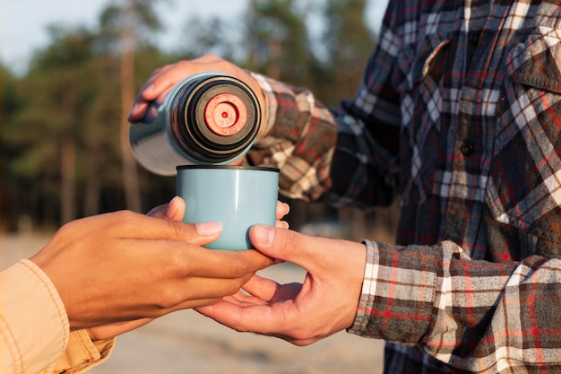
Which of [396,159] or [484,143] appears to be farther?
[396,159]

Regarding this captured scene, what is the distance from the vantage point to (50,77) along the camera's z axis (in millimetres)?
32000

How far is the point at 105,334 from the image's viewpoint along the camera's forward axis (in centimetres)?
173

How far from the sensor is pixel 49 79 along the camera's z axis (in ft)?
105

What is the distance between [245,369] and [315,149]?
463 centimetres

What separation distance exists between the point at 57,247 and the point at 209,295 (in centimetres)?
38

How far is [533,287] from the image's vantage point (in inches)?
61.2

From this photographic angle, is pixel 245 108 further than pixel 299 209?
No

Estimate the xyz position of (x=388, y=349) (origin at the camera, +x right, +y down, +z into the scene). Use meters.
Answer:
(0.41, 0.61, 2.29)

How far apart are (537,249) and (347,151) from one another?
3.39ft

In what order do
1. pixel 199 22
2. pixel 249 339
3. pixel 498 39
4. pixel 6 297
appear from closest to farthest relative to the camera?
pixel 6 297, pixel 498 39, pixel 249 339, pixel 199 22

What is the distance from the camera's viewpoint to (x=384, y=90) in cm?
255

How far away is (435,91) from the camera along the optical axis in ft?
7.01

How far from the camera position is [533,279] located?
156cm

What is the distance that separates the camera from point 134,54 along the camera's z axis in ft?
91.9

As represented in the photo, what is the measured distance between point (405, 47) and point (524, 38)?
2.05 ft

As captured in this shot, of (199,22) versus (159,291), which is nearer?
(159,291)

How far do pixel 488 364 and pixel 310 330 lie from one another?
1.51ft

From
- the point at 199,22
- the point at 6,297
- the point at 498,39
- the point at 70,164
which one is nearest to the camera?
the point at 6,297

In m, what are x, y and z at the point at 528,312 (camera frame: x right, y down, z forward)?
(0.63, 0.32, 1.55)

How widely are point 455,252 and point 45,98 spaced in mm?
33421

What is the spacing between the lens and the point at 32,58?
35969mm

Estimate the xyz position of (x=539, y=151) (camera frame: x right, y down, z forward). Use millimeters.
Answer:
(734, -102, 1727)
